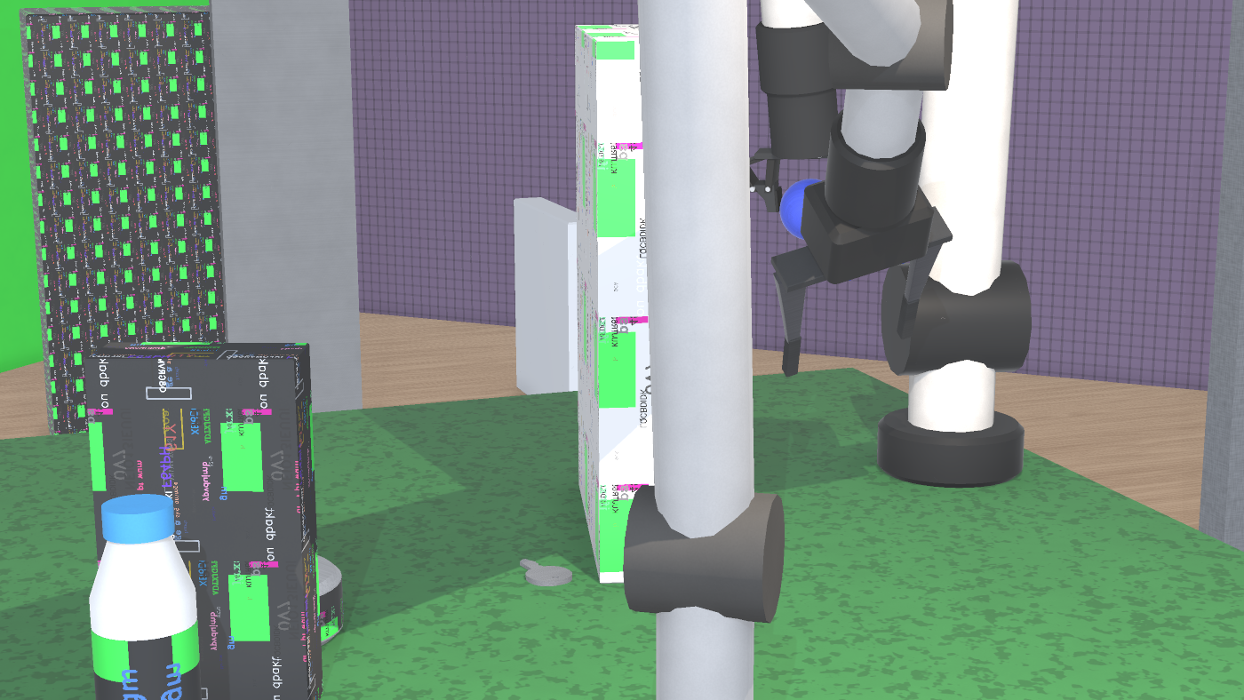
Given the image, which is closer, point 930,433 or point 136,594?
point 136,594

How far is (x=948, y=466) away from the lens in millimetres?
1286

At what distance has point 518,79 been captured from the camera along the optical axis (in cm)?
485.0

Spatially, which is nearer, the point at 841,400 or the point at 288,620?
the point at 288,620

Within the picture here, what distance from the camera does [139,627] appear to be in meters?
0.798

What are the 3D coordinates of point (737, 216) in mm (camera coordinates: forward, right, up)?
(717, 44, 51)

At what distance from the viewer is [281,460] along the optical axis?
2.883 ft

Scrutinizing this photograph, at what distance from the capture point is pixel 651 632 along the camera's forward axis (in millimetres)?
1026

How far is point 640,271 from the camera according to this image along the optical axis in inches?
41.93

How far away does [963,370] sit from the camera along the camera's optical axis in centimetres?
129.3

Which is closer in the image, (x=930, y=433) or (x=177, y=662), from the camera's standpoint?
(x=177, y=662)

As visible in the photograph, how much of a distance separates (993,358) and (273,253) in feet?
6.984

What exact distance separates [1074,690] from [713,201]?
379 millimetres

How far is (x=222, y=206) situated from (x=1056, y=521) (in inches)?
87.49

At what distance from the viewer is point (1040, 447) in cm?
379.8

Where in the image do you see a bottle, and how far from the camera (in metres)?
(143,607), 0.797 metres

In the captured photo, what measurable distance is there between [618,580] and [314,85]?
2.240 meters

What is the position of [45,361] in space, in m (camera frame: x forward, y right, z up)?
(3.818, -1.166, -0.022)
